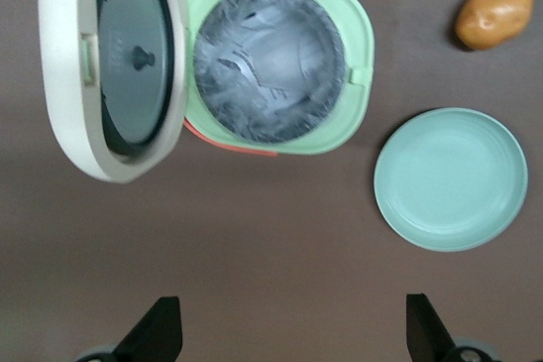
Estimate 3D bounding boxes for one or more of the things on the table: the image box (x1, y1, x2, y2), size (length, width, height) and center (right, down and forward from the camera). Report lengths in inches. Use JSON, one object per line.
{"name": "turquoise plate", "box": [375, 108, 528, 251], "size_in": [7.7, 7.6, 0.7], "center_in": [9.4, 0.0, 19.5]}

